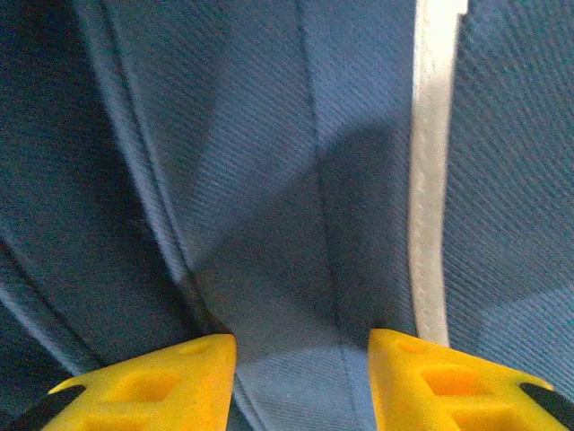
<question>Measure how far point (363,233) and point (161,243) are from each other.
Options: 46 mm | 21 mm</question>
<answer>46 mm</answer>
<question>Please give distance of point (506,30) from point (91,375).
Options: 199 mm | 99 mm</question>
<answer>99 mm</answer>
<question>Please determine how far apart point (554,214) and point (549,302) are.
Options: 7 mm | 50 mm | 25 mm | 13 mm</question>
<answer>25 mm</answer>
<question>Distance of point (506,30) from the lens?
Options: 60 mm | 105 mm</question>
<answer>60 mm</answer>
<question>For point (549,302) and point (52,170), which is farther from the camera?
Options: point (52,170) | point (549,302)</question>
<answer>point (549,302)</answer>
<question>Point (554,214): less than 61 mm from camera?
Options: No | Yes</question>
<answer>No</answer>
